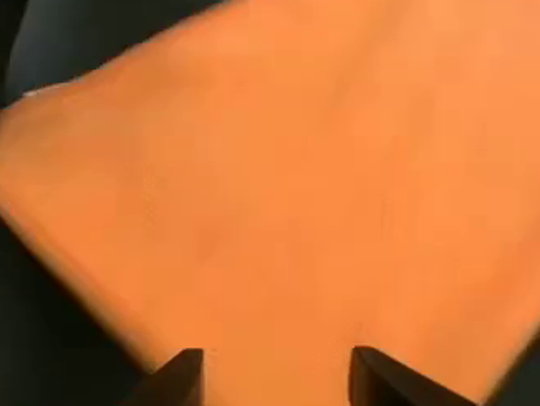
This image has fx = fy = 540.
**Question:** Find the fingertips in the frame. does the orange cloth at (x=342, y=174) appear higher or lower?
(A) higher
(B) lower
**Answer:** (A)

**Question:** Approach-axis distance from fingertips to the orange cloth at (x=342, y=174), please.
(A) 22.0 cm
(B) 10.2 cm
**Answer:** (B)

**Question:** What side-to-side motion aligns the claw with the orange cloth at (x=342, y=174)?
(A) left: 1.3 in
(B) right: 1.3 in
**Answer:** (B)

